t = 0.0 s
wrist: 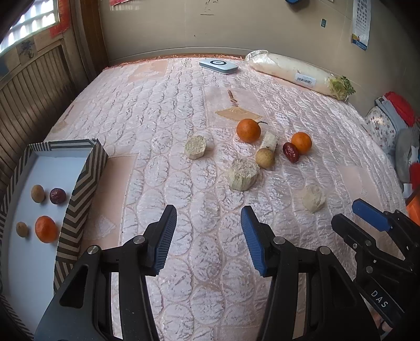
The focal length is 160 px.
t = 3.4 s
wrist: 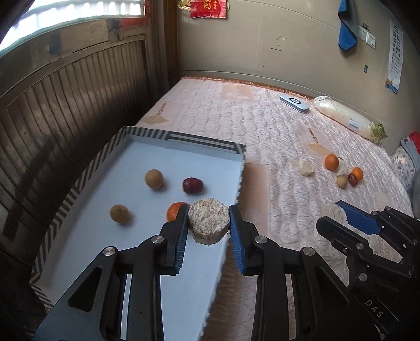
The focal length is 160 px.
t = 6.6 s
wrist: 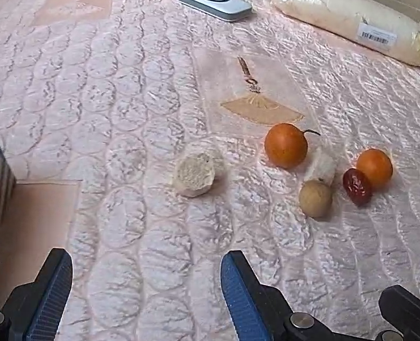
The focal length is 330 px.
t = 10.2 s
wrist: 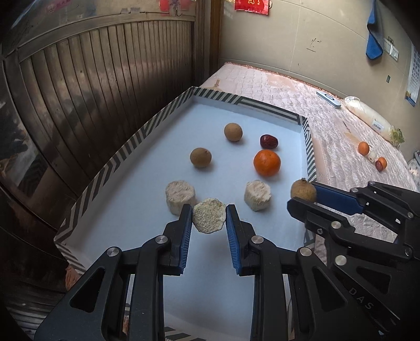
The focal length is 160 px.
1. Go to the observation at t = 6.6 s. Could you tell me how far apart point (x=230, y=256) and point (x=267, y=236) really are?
~95 mm.
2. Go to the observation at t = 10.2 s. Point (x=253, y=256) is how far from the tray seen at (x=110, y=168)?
~167 mm.
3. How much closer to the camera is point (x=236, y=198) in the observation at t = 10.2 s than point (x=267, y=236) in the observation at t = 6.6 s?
29 mm.
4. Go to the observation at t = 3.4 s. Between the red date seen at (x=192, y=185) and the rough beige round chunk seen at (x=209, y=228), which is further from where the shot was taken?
The red date.
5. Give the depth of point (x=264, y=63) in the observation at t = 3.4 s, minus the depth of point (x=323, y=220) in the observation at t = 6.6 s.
391 mm.
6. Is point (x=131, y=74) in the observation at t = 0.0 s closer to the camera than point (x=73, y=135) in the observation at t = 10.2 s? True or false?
False.
